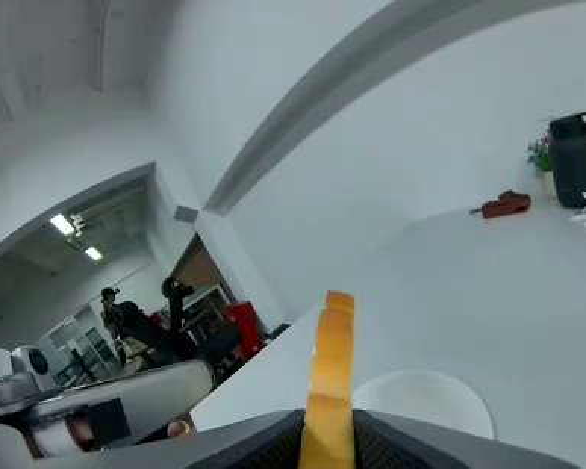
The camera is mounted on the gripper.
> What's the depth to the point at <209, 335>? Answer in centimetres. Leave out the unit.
156
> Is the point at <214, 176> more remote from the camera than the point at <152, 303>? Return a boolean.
false
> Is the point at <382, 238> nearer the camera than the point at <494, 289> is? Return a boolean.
false
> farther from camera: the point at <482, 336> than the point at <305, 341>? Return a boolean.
false
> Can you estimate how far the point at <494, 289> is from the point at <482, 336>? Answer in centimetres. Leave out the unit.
10
